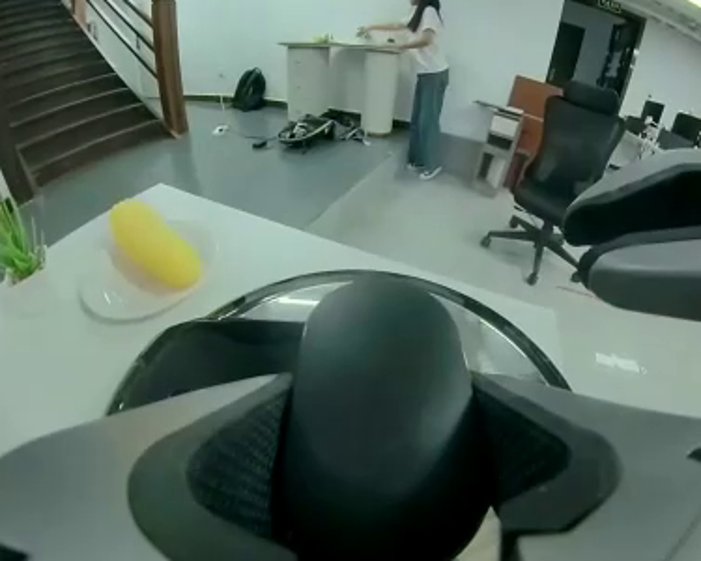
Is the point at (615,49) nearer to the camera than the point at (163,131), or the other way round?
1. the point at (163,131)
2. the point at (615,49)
1.
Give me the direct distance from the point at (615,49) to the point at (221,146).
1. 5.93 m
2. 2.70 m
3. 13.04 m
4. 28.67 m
1.
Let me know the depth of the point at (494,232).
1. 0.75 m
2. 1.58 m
2.
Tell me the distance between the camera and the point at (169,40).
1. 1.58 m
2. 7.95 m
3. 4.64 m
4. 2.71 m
1.
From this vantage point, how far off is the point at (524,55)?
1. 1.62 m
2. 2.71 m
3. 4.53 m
1.
